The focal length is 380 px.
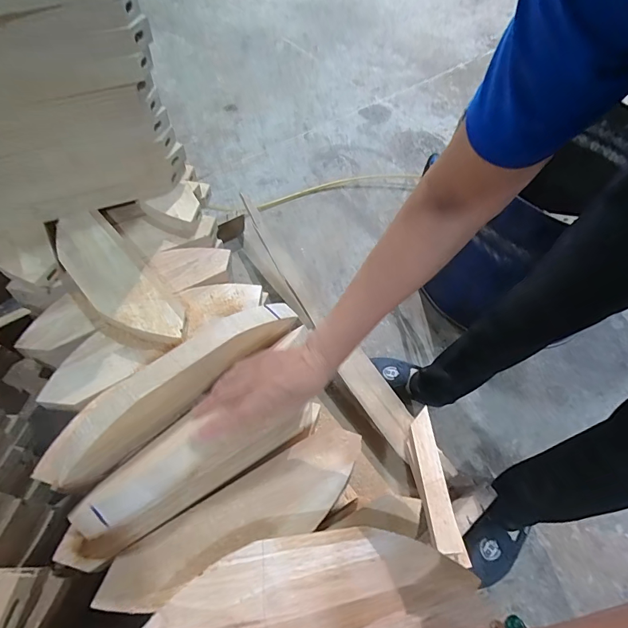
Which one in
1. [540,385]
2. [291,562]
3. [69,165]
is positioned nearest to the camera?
[291,562]

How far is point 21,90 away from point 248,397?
48.6 centimetres

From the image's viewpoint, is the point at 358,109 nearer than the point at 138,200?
No

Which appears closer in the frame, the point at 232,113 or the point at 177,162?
the point at 177,162

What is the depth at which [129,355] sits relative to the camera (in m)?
0.539

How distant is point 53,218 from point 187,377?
0.390m

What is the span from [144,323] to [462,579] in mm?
488

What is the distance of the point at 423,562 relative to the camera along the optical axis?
40.7 centimetres

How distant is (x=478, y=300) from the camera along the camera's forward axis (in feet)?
3.443

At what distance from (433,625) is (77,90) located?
745mm

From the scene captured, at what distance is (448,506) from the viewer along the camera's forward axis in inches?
27.48

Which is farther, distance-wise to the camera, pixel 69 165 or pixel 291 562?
pixel 69 165

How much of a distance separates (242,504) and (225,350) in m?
0.181

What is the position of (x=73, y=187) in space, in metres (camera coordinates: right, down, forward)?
(-0.378, -0.200, 0.604)

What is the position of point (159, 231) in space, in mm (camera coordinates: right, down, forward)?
(-265, -142, 659)

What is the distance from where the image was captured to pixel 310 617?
375mm

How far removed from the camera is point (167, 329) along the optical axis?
1.743 ft

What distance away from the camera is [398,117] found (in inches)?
64.52

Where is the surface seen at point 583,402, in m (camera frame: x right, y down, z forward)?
(0.668, 0.220, 0.954)

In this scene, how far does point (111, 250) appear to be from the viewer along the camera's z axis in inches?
23.80

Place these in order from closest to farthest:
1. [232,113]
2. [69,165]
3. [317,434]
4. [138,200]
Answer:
1. [317,434]
2. [69,165]
3. [138,200]
4. [232,113]

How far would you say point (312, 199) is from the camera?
1.299 m

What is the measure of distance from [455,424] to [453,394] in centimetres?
11.1
